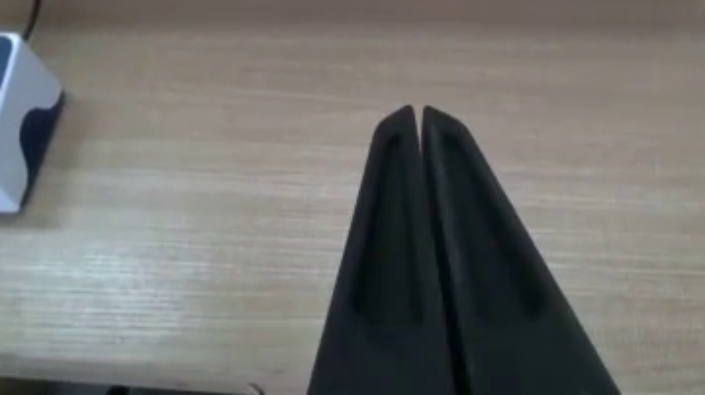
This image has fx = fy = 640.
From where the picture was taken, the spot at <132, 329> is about 41.0 centimeters away.
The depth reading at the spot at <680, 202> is 43.2 centimeters.
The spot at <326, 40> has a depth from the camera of 50.8 centimeters.
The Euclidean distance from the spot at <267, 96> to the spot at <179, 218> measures 11.4 centimeters.
